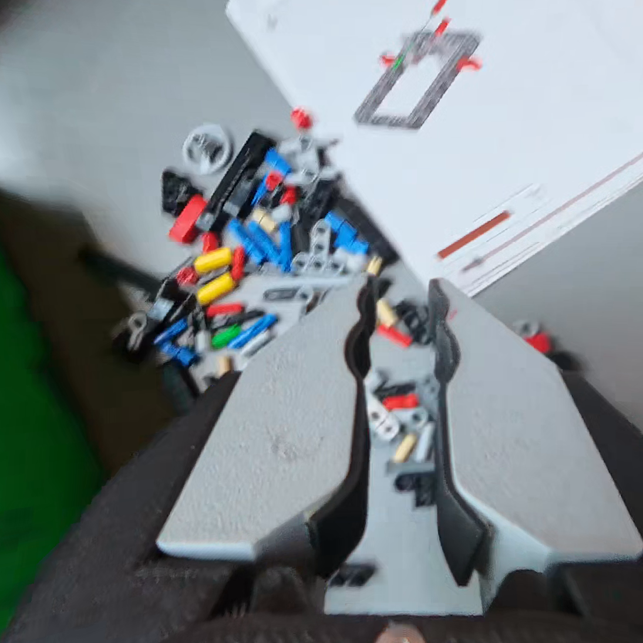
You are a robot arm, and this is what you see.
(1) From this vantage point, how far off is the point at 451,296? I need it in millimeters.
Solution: 116 mm.
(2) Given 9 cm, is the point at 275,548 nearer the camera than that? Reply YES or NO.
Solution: YES.
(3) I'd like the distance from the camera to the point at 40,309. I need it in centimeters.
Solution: 25.4 cm.
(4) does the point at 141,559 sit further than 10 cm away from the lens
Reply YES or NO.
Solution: NO.
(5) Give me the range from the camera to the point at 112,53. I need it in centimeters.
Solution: 26.4 cm.
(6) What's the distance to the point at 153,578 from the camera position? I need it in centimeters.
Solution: 6.5 cm.
